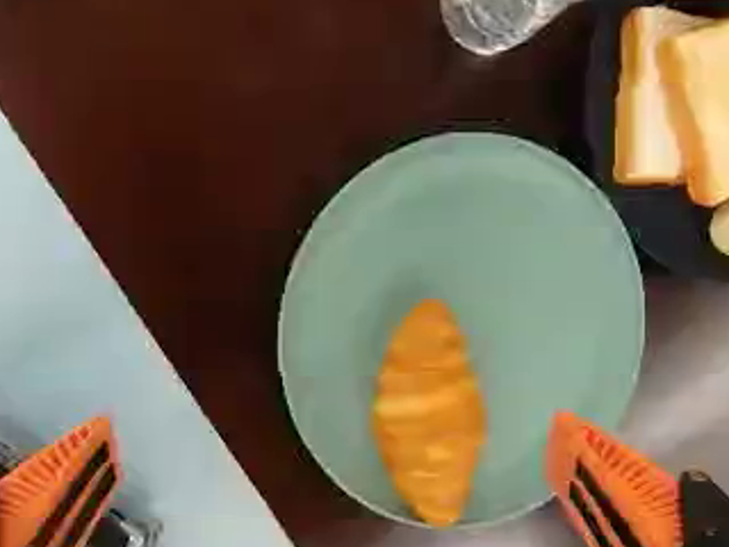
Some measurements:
If you stretched a string from the green plate at (x=538, y=242) straight to the dark table at (x=151, y=3), how long would it be? No need to be exact.
11 in
How long is the croissant at (x=431, y=415) at its longest point? No need to be exact.
6 in
Looking at the croissant at (x=431, y=415), how wide is it? No need to be exact.
3 in
What's the depth to the croissant at (x=431, y=415)? No need to be exact.
13 in
Give the depth of the green plate at (x=538, y=242) relative to the camera. No need to be exact.
15 in
